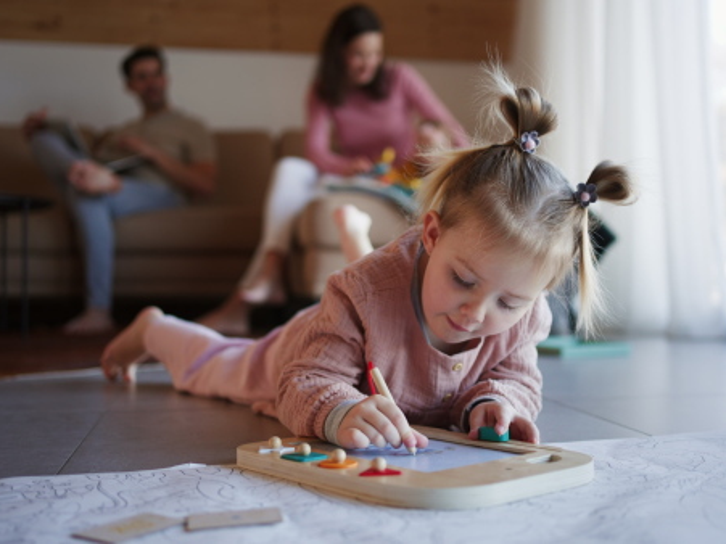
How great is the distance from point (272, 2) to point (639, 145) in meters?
1.94

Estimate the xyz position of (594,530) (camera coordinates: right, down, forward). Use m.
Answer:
(0.18, 0.20, 0.68)

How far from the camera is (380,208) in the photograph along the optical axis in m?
2.80

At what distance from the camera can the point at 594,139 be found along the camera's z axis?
123 inches

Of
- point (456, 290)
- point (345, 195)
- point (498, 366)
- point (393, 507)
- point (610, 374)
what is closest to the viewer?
point (393, 507)

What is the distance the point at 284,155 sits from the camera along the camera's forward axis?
3.90 metres

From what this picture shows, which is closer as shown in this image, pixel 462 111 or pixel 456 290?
pixel 456 290

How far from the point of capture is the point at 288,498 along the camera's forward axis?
0.78 metres

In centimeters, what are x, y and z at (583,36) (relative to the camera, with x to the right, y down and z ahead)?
(79, -85, 315)

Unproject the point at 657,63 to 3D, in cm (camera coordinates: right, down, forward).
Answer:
(94, -66, 278)

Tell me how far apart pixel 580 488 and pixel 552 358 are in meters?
1.41

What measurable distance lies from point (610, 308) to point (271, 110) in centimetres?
191

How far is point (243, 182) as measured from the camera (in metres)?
3.88

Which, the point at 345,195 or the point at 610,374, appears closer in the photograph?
the point at 610,374

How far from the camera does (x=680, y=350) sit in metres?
2.36

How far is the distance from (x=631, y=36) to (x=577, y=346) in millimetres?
1265

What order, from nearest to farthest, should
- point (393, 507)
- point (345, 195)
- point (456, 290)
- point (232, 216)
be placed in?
point (393, 507) → point (456, 290) → point (345, 195) → point (232, 216)

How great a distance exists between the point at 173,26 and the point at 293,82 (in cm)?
59

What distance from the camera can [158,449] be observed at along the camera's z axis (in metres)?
1.05

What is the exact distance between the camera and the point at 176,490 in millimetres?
806

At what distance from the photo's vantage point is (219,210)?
11.3 ft

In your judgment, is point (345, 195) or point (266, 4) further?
point (266, 4)

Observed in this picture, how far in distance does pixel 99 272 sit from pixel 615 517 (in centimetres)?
277
